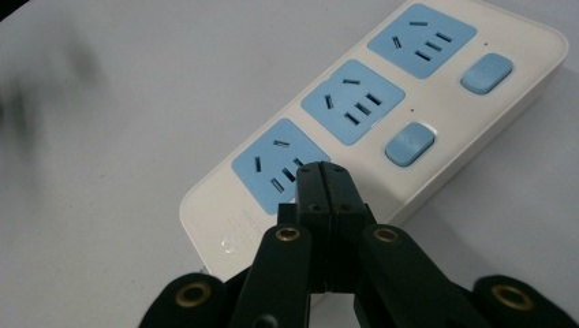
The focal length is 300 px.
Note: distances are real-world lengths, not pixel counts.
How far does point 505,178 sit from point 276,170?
0.097 meters

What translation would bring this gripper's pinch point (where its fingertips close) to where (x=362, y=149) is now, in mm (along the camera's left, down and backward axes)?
(-20, -12, -6)

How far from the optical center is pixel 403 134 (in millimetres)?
114

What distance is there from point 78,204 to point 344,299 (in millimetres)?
184

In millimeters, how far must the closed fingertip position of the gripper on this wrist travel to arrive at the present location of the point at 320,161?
11

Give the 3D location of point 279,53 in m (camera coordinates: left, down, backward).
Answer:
(0.006, -0.073, -0.196)

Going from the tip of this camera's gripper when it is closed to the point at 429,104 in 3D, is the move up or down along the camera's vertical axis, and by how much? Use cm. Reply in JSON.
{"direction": "up", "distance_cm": 3.0}

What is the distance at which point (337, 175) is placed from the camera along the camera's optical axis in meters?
0.089

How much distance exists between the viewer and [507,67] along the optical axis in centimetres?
11.2

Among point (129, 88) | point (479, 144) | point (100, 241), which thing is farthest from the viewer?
point (129, 88)

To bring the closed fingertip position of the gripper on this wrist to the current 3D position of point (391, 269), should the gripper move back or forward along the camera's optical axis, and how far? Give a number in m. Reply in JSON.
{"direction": "back", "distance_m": 0.055}

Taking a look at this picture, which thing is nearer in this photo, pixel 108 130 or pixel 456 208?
pixel 456 208

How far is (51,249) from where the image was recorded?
189 mm

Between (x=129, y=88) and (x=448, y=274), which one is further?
(x=129, y=88)

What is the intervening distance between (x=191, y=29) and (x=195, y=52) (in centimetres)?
2.9

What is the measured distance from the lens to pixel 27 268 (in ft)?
0.620

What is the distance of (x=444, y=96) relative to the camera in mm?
117

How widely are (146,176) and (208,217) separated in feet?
0.276

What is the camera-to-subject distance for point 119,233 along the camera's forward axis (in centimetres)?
17.7

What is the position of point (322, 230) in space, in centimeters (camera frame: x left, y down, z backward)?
(-0.8, 1.7, -7.4)

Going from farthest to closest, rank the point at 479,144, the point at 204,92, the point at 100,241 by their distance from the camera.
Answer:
the point at 204,92
the point at 100,241
the point at 479,144

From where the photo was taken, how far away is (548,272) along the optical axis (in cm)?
10.7

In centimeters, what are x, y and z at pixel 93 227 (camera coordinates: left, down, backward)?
(12.3, 4.0, -18.6)

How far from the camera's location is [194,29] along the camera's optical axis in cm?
23.8

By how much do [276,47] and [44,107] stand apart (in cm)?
22.0

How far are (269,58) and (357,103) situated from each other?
9.2 centimetres

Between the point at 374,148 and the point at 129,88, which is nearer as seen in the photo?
the point at 374,148
